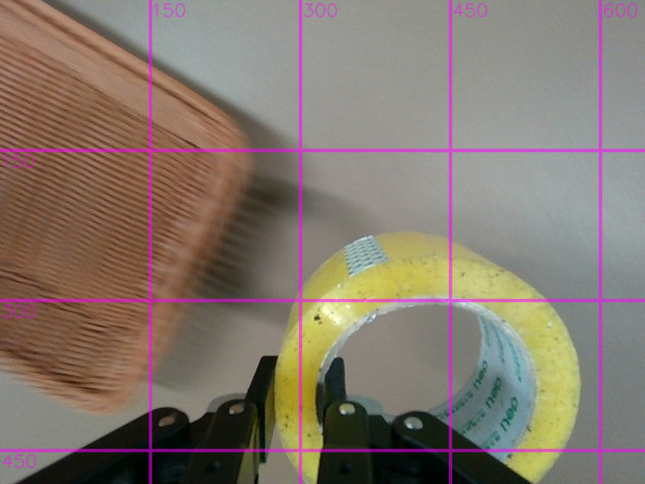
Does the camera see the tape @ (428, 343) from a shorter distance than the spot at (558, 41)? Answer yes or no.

no

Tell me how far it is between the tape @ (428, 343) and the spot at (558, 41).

24.0cm

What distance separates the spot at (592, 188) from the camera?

28.5cm

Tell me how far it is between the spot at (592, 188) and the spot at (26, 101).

43.7cm

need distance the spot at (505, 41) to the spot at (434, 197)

11.6cm

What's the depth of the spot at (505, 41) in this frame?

26.8cm

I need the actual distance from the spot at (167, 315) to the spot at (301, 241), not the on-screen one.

11.2cm

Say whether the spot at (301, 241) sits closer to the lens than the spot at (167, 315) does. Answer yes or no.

no

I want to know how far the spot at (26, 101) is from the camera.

30.4cm

